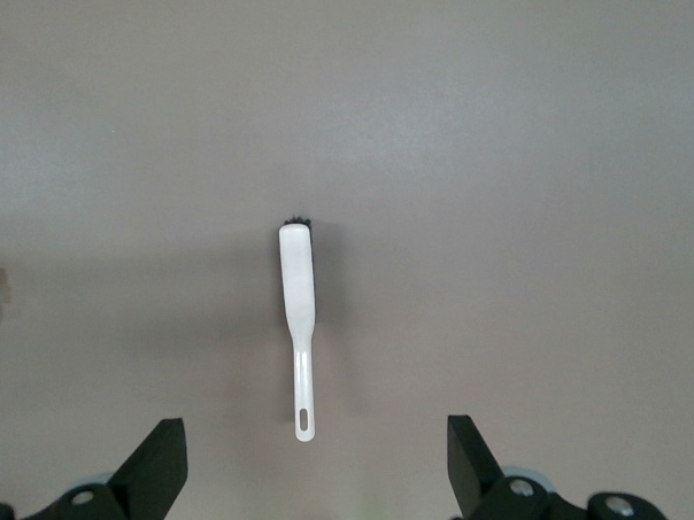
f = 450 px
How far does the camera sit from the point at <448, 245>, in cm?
60.4 cm, roughly.
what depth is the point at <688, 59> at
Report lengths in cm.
56.4 cm.
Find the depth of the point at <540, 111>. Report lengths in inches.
Estimated at 22.6 in.
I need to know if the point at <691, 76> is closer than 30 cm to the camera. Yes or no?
no
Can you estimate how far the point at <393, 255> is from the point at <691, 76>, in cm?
I get 44.4 cm.
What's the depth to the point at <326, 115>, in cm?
Approximately 57.1 cm.
